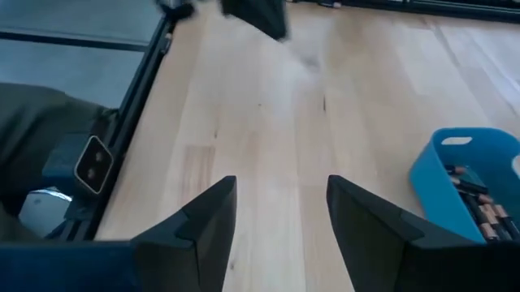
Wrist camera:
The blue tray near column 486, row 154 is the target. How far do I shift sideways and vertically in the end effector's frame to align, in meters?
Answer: 0.236 m right / 0.054 m down
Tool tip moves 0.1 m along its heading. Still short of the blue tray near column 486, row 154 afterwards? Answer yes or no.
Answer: Yes
